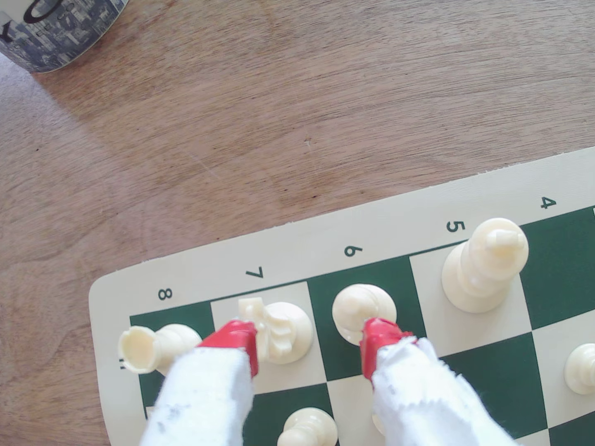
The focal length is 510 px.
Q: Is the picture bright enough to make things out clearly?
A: Yes, it's brightly lit, though a little washed out in places.
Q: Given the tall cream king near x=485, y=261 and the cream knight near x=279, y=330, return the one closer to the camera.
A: The tall cream king.
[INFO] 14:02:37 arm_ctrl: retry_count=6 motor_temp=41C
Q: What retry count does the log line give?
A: It gives 6 retries.
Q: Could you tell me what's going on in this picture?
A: A gripper with red-tipped fingers is reaching over cream chess pieces on a green and white board, which lies on a wooden table.
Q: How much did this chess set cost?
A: Can't tell from the photo.
